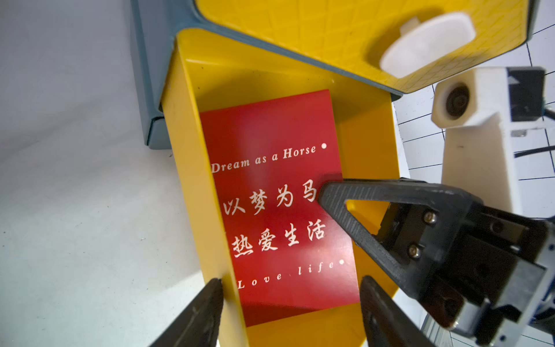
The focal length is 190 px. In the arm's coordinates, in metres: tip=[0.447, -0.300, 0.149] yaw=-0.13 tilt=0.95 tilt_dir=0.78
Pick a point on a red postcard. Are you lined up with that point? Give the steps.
Red postcard: at (272, 147)
Where the gripper would land if it went straight down: (245, 269)
Offset right in the image ≈ 0.004 m
Offset up in the image ≈ 0.071 m
Image right, in the arm's axes = (cos(yaw), sin(yaw)) = (cos(-0.13), sin(-0.13)) = (0.992, -0.130)
Image up, in the arm's axes = (-sin(yaw), cos(yaw)) = (0.130, 0.992)
Move = offset right × image right + offset up × image up = 0.004 × (0.992, -0.130) + 0.071 × (0.130, 0.992) = (0.013, 0.070) m
Target = tip + move = (0.447, -0.300) + (0.013, 0.070) = (0.460, -0.230) m
Length of the move = √(0.013² + 0.070²) = 0.071 m
Lined up (within 0.02 m)? 0.071 ≥ 0.02, so no
